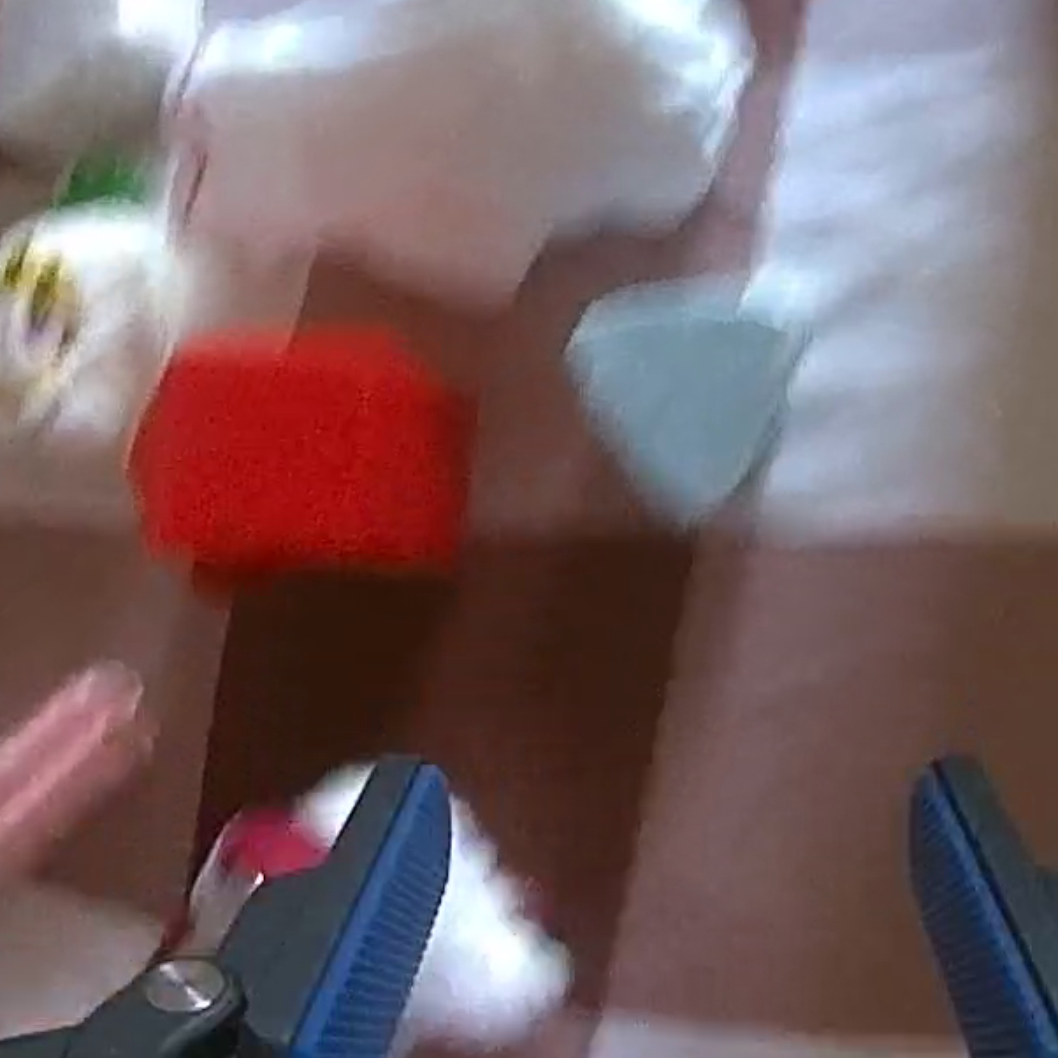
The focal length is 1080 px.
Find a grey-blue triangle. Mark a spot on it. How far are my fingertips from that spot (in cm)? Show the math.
Where the fingertips would meet: at (679, 790), depth ≈ 12.9 cm
Grey-blue triangle: at (679, 373), depth ≈ 19.7 cm
Forward = object depth − fingertip depth = 19.7 − 12.9 = 6.8 cm
Right of the fingertips ≈ 0.1 cm
Down from the fingertips ≈ -5.8 cm
Distance = √(forward² + right² + down²) = √(6.8² + 0.1² + (-5.8)²) = 8.9 cm
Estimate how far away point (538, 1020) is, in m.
0.211
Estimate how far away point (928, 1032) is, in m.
0.192
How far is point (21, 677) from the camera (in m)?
0.257
